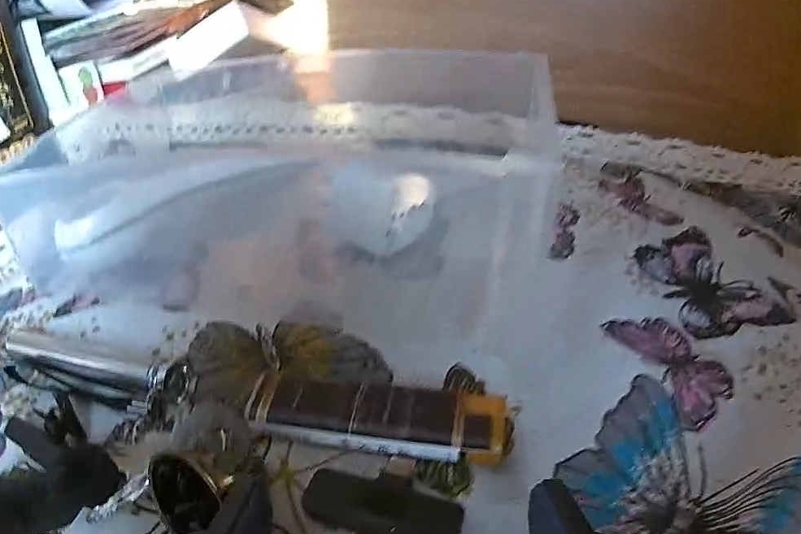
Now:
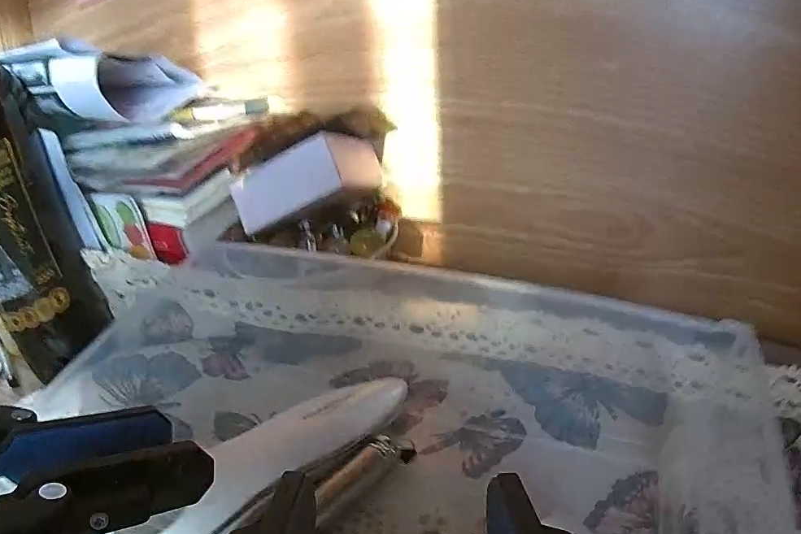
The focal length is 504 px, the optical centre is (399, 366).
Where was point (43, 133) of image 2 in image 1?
[25, 24]
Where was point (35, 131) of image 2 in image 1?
[19, 23]
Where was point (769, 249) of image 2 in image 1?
[607, 59]
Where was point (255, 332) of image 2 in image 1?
[184, 147]
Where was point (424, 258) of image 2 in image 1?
hidden
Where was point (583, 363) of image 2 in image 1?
[441, 137]
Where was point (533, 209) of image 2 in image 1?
[403, 49]
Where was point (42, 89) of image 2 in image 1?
out of view
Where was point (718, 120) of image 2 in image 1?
out of view
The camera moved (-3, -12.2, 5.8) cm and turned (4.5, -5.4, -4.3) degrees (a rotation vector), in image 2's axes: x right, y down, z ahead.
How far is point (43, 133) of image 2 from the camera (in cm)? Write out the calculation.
Same point in image 1: (25, 24)
Lens distortion: too large to triangulate
Depth by eye ≈ 21.3 cm
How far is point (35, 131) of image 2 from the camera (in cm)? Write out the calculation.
Same point in image 1: (19, 23)
Lens distortion: too large to triangulate
Depth by eye ≈ 21.0 cm
